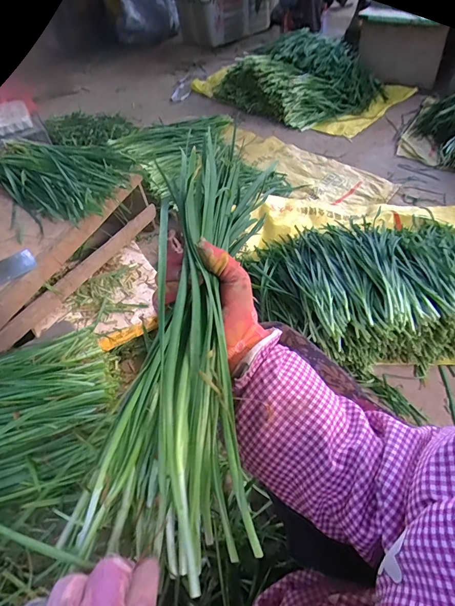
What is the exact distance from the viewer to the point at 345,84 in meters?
1.36

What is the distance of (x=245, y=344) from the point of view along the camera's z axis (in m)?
0.33

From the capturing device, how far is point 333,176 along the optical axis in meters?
1.25

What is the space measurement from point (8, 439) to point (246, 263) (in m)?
0.68

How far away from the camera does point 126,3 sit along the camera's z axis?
2.07 meters

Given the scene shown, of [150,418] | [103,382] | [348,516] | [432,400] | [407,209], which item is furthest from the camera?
[407,209]

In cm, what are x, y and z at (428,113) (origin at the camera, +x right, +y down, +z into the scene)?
(82.1, -77.5, 144.9)

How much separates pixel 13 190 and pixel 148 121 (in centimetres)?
94.6

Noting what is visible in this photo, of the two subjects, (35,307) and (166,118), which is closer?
(35,307)

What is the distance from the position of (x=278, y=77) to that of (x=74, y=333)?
1.27 metres

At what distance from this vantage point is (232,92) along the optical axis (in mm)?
1544

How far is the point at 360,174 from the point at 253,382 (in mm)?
1154

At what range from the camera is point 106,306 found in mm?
879

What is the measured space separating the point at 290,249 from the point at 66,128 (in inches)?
47.02

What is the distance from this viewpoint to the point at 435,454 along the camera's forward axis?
0.26 meters

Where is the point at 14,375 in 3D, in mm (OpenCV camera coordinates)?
(-317, 109, 526)

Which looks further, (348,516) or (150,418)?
(348,516)

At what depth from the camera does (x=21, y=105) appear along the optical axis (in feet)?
4.46

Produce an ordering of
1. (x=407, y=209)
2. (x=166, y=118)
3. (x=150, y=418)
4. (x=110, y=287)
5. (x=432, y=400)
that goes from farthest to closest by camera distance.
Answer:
1. (x=166, y=118)
2. (x=407, y=209)
3. (x=110, y=287)
4. (x=432, y=400)
5. (x=150, y=418)

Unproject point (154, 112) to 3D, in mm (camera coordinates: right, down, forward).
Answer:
(-340, -887, 1651)

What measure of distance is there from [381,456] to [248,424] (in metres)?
0.12

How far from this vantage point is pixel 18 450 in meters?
0.48

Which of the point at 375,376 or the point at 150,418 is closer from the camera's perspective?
the point at 150,418
